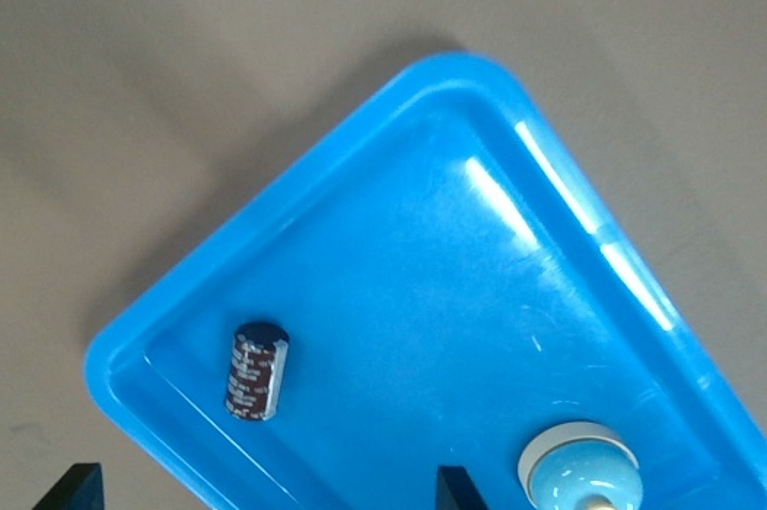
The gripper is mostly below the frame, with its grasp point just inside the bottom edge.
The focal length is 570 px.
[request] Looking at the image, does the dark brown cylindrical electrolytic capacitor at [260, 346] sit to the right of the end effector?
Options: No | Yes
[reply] No
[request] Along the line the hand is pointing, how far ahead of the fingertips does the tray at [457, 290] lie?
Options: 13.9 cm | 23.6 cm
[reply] 13.9 cm
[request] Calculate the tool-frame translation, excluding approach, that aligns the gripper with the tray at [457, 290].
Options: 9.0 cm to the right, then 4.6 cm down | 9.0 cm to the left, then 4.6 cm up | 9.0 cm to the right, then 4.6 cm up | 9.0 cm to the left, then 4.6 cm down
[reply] 9.0 cm to the right, then 4.6 cm up
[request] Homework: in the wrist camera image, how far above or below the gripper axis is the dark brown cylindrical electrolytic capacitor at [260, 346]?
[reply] 2.0 cm up
